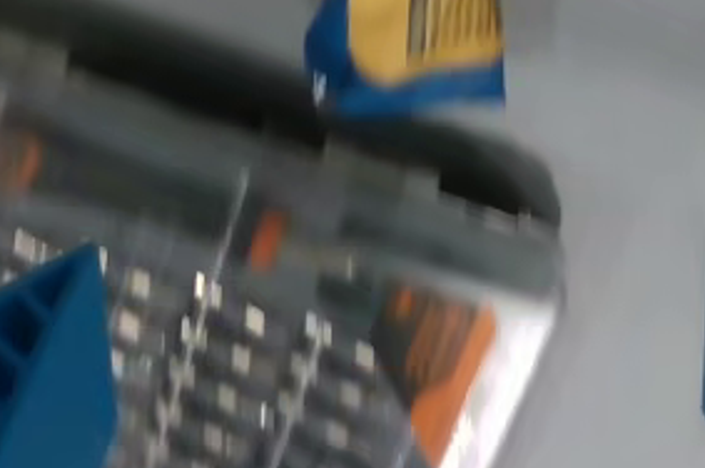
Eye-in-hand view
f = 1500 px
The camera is 308 millimeters above the table.
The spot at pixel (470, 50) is 25 millimeters above the table.
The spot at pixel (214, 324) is 19 millimeters above the table.
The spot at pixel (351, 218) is 17 millimeters above the table.
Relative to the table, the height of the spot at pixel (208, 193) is 17 millimeters.
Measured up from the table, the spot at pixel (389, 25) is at 30 millimeters.
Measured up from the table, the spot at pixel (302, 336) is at 20 millimeters.
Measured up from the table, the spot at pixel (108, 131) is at 16 millimeters.
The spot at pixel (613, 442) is 0 millimeters above the table.
